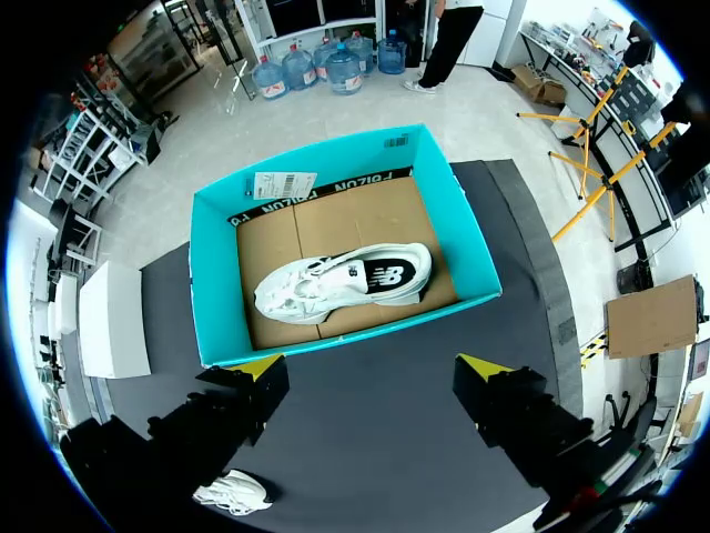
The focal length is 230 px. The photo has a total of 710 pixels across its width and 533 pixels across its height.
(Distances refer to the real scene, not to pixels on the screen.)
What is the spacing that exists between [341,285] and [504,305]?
0.311m

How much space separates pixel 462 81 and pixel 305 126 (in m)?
1.622

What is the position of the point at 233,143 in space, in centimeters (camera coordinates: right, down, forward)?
(-117.2, -109.6, 149.4)

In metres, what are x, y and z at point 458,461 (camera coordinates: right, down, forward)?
(0.173, 0.375, 0.329)

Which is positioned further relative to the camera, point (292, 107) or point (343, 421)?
point (292, 107)

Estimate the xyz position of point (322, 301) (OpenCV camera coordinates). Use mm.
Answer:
(-70, 39, 321)

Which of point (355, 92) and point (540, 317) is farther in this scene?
point (355, 92)

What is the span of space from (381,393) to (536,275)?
15.48 inches

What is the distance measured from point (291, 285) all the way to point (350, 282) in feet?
0.289

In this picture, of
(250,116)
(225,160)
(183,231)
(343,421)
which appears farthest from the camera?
(250,116)

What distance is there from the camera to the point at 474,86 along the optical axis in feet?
5.246

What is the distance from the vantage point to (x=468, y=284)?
0.338 metres

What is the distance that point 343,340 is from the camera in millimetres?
241

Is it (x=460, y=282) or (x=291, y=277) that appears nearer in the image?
(x=291, y=277)

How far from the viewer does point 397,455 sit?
34.0 centimetres

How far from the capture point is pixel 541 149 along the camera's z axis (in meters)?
1.403

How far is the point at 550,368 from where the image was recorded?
0.361 m

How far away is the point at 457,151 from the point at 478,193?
1208 millimetres

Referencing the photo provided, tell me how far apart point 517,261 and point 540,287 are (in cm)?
8.0

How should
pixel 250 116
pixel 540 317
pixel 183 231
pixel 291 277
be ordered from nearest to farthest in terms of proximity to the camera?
pixel 291 277, pixel 540 317, pixel 183 231, pixel 250 116

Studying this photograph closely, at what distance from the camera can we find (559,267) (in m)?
0.411

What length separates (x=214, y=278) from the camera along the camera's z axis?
32.3cm

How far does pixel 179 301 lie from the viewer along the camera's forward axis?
0.416 metres
